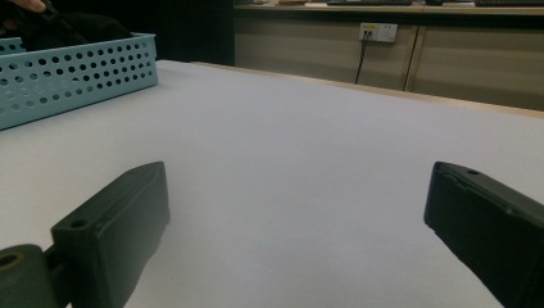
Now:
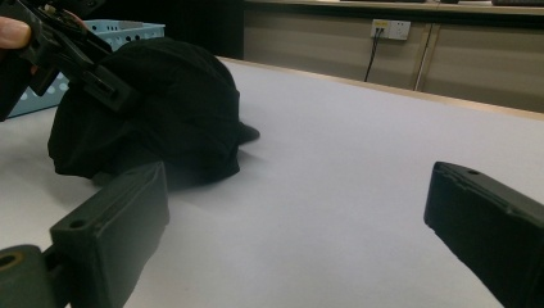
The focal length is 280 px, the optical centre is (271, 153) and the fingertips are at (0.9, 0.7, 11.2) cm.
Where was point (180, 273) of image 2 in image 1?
[179, 271]
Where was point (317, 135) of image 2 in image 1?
[309, 136]
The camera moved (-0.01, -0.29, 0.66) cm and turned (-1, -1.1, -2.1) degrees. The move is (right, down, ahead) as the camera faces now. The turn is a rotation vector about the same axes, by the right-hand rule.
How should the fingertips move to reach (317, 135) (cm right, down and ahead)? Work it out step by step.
Match in image 1: (309, 136)
Lens distortion: small
With the camera's turn undone = (309, 136) rotated by (1, 1.1, 2.1) degrees = (315, 133)
Parallax in x = 315 − 317 = -2 px, too small to triangulate
Depth by eye ≈ 30.3 cm
Right of the camera = (x − centre x) × depth ÷ focal length = (317 − 271) × 30.3 ÷ 280 = 5.0 cm
Down from the camera = (y − centre y) × depth ÷ focal length = (135 − 153) × 30.3 ÷ 280 = -1.9 cm
Offset = (right, down, depth) − fingertips = (5.0, -1.9, 30.3) − (0.9, 0.7, 11.2) = (4.1, -2.6, 19.1) cm
Between the fingers? no
